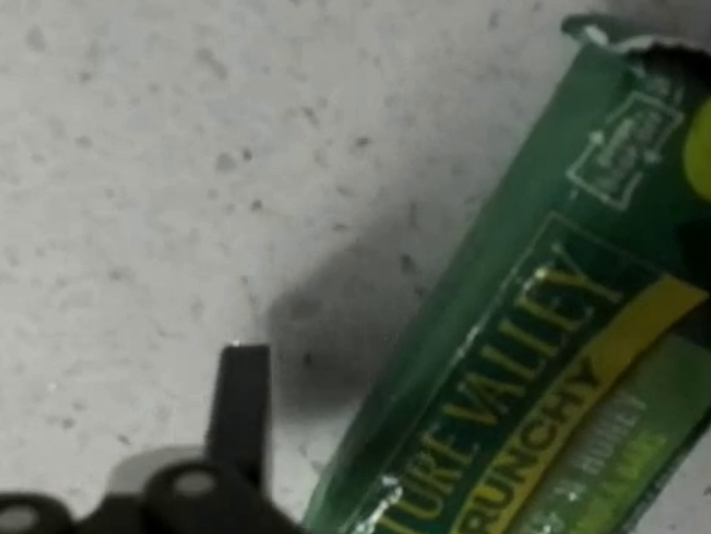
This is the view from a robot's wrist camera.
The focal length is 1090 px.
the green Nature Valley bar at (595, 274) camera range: 0.140 meters
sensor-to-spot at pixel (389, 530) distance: 0.155 meters
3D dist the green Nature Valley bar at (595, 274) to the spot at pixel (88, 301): 0.075 meters
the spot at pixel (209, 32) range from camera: 0.149 meters
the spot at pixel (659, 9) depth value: 0.151 meters
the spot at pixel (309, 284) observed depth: 0.164 meters
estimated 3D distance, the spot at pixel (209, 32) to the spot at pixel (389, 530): 0.074 meters
